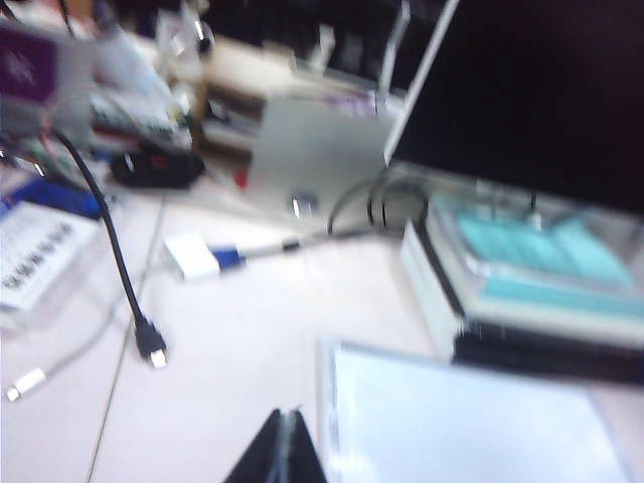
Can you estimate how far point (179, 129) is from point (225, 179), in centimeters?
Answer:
Roughly 9.0 centimeters in a straight line.
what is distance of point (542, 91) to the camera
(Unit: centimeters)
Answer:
The depth is 42.2 centimeters.
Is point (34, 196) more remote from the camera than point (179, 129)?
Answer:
No
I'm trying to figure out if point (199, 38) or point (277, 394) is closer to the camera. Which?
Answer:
Point (277, 394) is closer to the camera.
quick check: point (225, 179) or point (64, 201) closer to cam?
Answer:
That's point (64, 201).
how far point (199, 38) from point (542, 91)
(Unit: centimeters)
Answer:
Looks like 70.9 centimeters.
